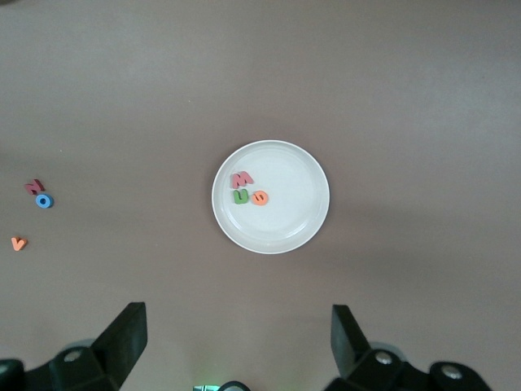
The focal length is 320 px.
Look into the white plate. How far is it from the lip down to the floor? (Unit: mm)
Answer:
19
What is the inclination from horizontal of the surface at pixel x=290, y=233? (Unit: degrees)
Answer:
23
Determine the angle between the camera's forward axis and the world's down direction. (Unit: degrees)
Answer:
13
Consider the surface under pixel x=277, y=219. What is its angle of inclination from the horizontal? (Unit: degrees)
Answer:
1
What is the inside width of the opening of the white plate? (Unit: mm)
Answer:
187
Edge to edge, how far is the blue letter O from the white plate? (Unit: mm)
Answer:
288
